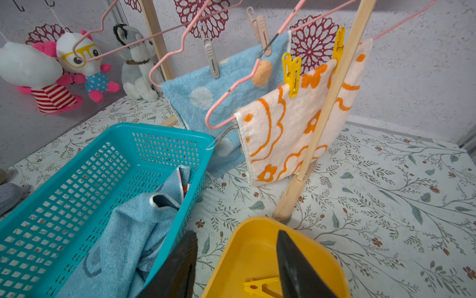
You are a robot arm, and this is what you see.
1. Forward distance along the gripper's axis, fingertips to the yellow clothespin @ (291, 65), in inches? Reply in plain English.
The along-axis distance from the fingertips to the yellow clothespin @ (291, 65) works out to 7 in.
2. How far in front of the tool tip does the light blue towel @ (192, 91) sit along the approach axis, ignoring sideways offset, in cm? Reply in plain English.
The remaining forward travel before the fingers are even with the light blue towel @ (192, 91) is 25 cm.
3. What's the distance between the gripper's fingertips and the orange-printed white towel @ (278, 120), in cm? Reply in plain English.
The orange-printed white towel @ (278, 120) sits 20 cm from the gripper's fingertips.
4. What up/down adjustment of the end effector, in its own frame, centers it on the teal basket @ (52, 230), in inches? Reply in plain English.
For the arm to point straight at the teal basket @ (52, 230), its up/down shift in the tool frame is 6 in down.
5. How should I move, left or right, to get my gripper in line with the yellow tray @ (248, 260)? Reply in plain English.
Relative to the gripper, the yellow tray @ (248, 260) is on the right.
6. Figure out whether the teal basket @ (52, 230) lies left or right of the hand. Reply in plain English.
To center on the teal basket @ (52, 230), the arm must translate left.
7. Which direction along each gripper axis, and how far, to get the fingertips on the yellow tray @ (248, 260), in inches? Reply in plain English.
The fingertips will meet the yellow tray @ (248, 260) after a gripper-frame move of 1 in right, 8 in down and 4 in forward.
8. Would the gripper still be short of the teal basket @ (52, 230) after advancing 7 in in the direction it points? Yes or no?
No
